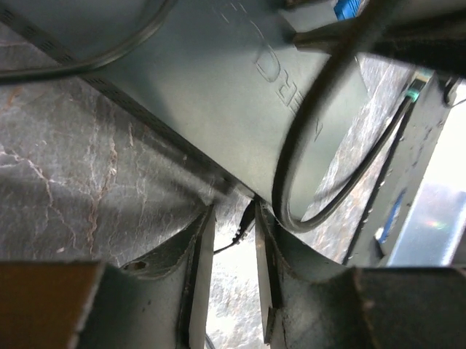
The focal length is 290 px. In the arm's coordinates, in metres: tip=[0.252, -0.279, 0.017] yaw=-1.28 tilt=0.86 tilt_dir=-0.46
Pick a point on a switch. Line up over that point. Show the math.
Switch: at (218, 94)
Spot straight below the gripper: (220, 204)
Gap right in the picture ≈ -0.019 m
Gap up in the picture ≈ 0.059 m
Picture right, in the arm's axes = (cos(yaw), sin(yaw)) = (cos(-1.28), sin(-1.28)) = (0.287, -0.958)
Picture up, in the arm's axes = (-sin(yaw), cos(yaw)) = (0.958, 0.287)
Move = gap right × picture right + gap up × picture up = -0.019 × (0.287, -0.958) + 0.059 × (0.958, 0.287) = (0.051, 0.035) m
Target = tip + move = (0.252, -0.279) + (0.051, 0.035) = (0.303, -0.244) m
Distance to move = √(0.051² + 0.035²) = 0.062 m
Lined up before the move (within 0.02 m)? 0.062 ≥ 0.02, so no
